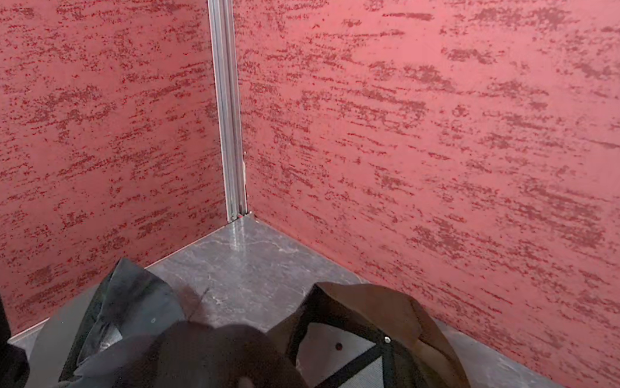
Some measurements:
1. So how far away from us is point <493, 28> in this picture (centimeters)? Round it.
46
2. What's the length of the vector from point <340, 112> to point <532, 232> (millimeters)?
280
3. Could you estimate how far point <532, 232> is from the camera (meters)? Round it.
0.51
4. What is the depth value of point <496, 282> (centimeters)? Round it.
56
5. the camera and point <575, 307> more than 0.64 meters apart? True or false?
false
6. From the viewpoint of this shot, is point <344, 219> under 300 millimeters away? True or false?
false
